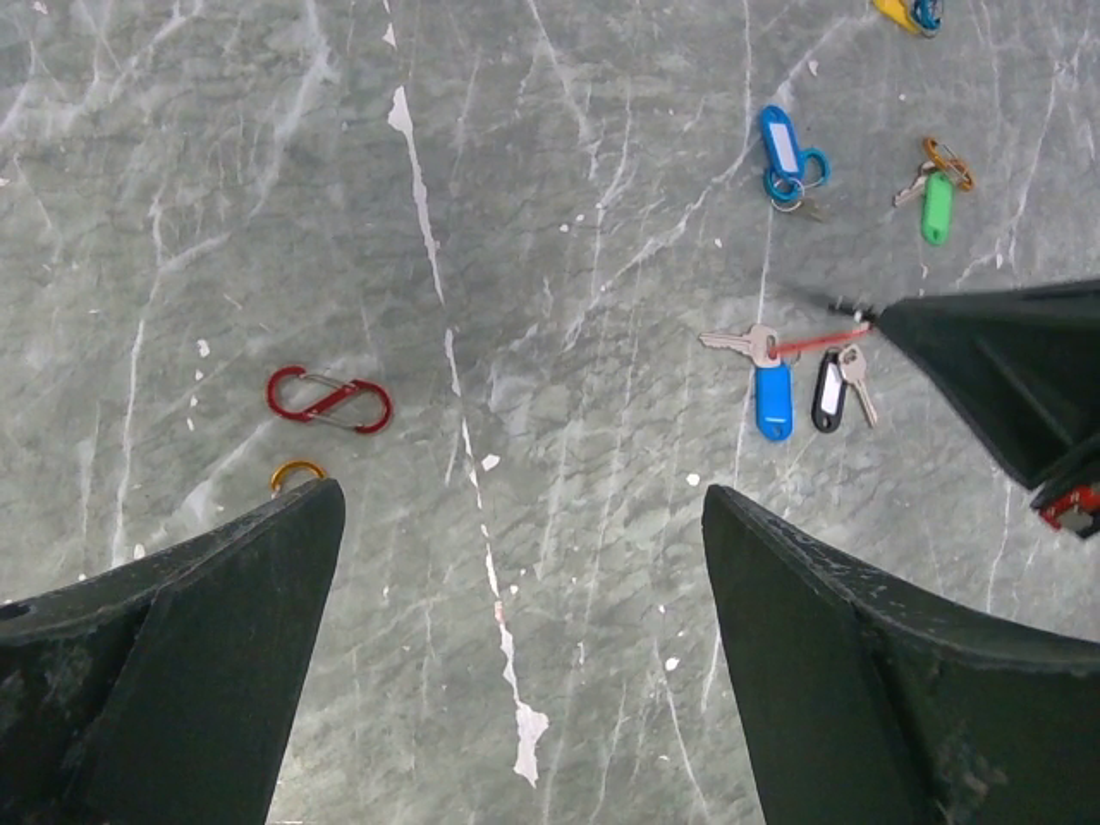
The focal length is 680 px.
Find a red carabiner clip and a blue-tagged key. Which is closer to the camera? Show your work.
Red carabiner clip: pixel (346, 387), depth ≈ 28.6 cm
Blue-tagged key: pixel (758, 342), depth ≈ 37.5 cm
Compare the depths: 28.6 < 37.5
Closer to the camera: red carabiner clip
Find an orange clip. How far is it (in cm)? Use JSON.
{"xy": [953, 164], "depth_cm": 44.4}
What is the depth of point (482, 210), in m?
0.318
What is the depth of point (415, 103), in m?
0.308
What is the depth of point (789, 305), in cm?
38.8
